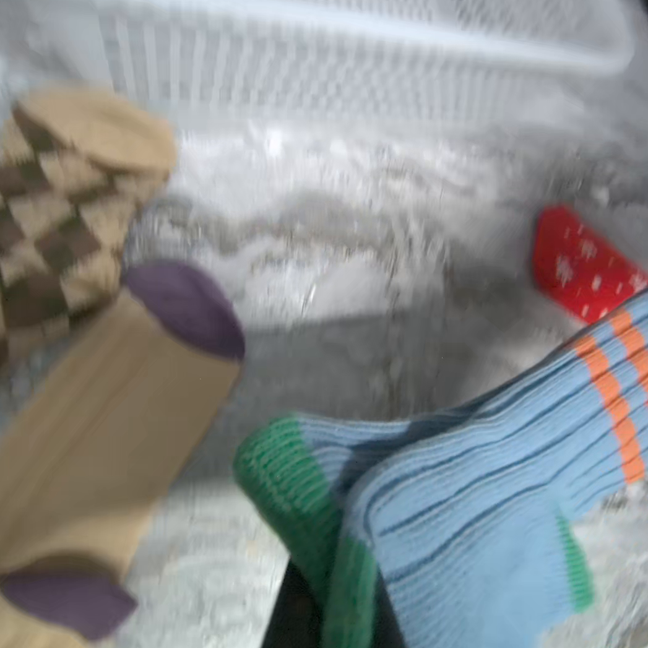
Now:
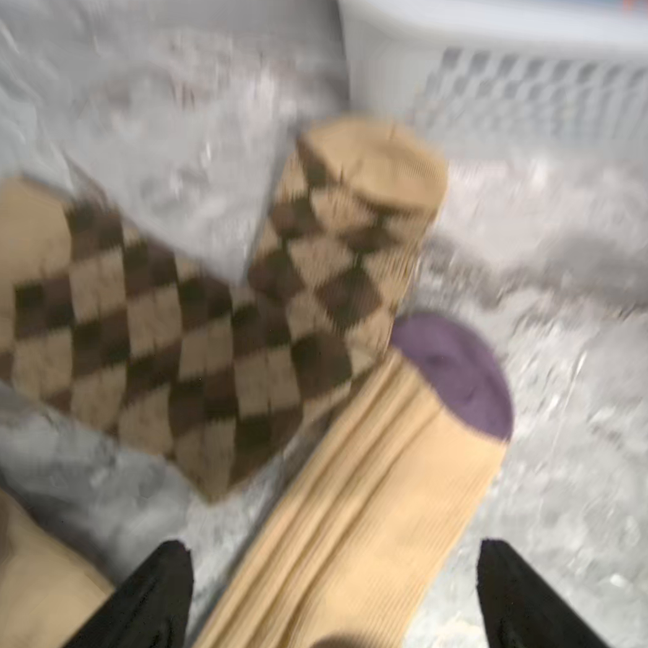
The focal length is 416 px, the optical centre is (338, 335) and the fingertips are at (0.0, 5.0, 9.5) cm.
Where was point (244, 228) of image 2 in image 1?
out of view
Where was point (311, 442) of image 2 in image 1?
[39, 380]
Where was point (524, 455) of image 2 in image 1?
[260, 372]
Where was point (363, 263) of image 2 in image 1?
[81, 213]
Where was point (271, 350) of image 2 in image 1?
out of view
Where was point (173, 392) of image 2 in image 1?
out of view
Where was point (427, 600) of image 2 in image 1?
[164, 504]
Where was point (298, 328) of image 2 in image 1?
[10, 273]
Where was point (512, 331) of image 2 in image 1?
[249, 272]
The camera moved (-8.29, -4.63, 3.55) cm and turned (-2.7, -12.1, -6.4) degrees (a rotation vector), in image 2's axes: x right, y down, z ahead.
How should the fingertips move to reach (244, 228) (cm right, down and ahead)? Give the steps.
Same point in image 1: out of view, so can't triangulate
Estimated depth ≈ 19.8 cm
Right of the camera ≈ -4.5 cm
Down from the camera ≈ -4.7 cm
From the fingertips = (right, down, depth) - fingertips = (-4.5, -4.7, 19.8) - (0.0, 5.0, 9.5) = (-4.5, -9.7, 10.3) cm
Between the fingers? no
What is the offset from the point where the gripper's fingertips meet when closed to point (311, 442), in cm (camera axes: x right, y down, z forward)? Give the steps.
Same point in image 1: (39, 380)
Lens distortion: small
Without the rotation = (39, 380) rotated by (2.7, 12.1, 6.4) degrees = (155, 331)
Disparity in x = 155 - 311 = -156 px
Pixels from centre = 155 - 338 = -183 px
Depth = (focal length × move right - pixels from centre × move ahead) / disparity = (416 × (-8.29) - (-183) × 3.55) / (-156) = (-3448.64 - (-649.65)) / (-156) = -2798.99 / (-156) = 17.9 cm
Right of the camera ≈ -1.2 cm
Down from the camera ≈ 4.3 cm
From the fingertips = (right, down, depth) - fingertips = (-1.2, 4.3, 17.9) - (0.0, 5.0, 9.5) = (-1.2, -0.7, 8.4) cm
Between the fingers? no
